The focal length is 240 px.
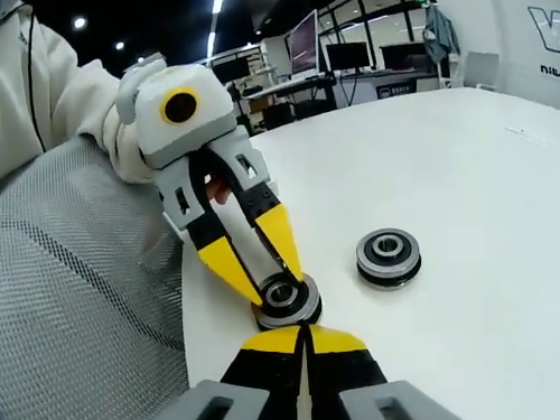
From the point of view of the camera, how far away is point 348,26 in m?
3.380

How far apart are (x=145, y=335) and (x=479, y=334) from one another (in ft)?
0.762

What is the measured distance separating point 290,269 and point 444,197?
16.4cm

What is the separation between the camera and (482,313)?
90 millimetres

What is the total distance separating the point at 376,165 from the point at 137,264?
0.295 metres

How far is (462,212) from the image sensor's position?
163mm

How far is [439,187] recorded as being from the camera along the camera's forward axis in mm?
202

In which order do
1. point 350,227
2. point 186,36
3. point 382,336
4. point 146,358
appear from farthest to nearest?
point 186,36, point 350,227, point 146,358, point 382,336

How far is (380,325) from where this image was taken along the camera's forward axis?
0.114 m

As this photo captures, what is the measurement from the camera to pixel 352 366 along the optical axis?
0.065 metres

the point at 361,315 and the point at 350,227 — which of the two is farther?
the point at 350,227

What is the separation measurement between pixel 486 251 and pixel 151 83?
0.863 feet

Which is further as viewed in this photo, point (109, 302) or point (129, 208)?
point (129, 208)

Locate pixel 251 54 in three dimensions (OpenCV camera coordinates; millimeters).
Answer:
(-720, -3608, 4638)

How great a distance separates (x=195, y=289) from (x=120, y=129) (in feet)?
0.672

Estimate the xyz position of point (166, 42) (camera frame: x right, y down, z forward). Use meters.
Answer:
(-2.260, -3.237, 3.349)

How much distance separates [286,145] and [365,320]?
15.37 inches

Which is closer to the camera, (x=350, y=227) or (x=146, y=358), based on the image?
(x=146, y=358)

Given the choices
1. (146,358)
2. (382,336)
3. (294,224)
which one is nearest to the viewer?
(382,336)

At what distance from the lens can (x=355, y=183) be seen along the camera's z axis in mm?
256

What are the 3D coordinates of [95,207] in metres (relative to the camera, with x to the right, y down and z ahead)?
(-0.187, -0.003, 0.187)

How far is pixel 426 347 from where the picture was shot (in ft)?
0.300

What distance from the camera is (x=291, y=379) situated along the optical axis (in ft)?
0.197
